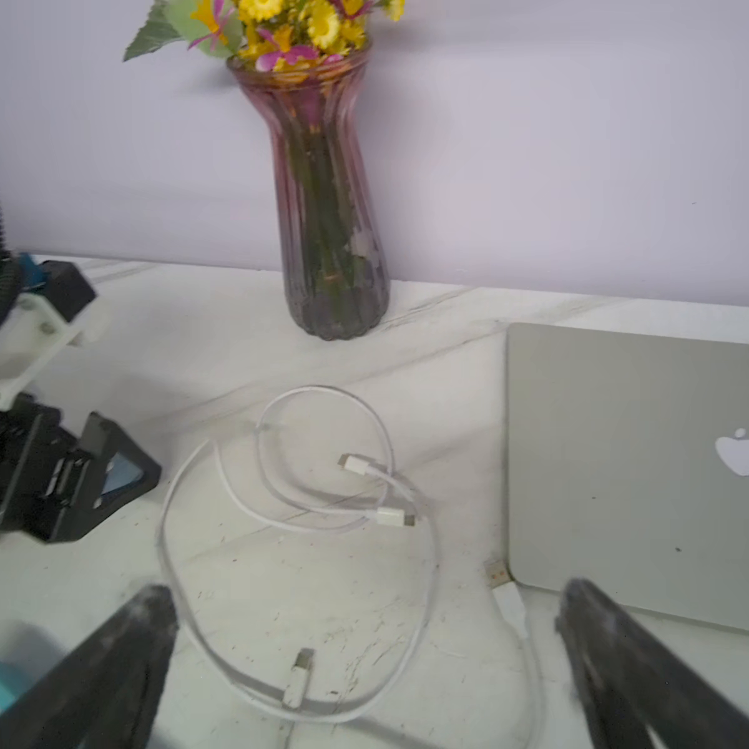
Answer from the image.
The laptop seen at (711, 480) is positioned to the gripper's right.
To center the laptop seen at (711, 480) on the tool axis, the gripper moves 9.3 inches to the right and 4.1 inches down.
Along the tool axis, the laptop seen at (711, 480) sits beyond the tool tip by 6.4 inches.
